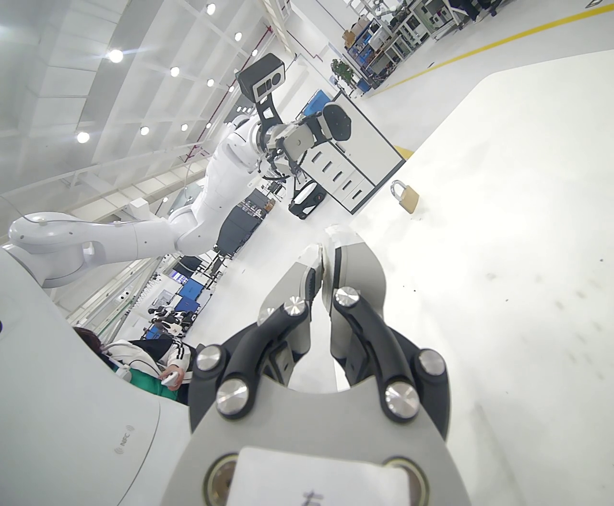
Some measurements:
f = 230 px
[request] Guess how far the padlock seen at (405,195) is from the lens.
A. 0.42 metres B. 0.62 metres
[reply] A
[request] Can you tell how far the spot at pixel (71,181) is from the camera?
A. 6.58 metres B. 11.36 metres C. 3.82 metres
[reply] C
[request] How far away does the spot at pixel (403,147) sit from the point where this was shot?
A. 1.67 metres B. 1.12 metres C. 2.48 metres D. 0.76 metres
[reply] C
[request] how far away is the spot at pixel (360,19) from the camera in this shot
A. 2.44 metres B. 4.54 metres C. 8.47 metres
[reply] B
[request] Need the farther of the spot at pixel (92,177) and the spot at pixel (343,45) from the camera.
A. the spot at pixel (343,45) B. the spot at pixel (92,177)
[reply] A
[request] how about the spot at pixel (479,443), is it farther than 0.3 metres from the camera
A. Yes B. No
[reply] B
[request] From the padlock seen at (405,195), how far is the spot at pixel (92,177)?
A. 5.90 metres B. 12.75 metres
[reply] A
[request] What's the camera's distance to the spot at pixel (463,427)?
A. 0.18 metres B. 0.12 metres C. 0.27 metres
[reply] A
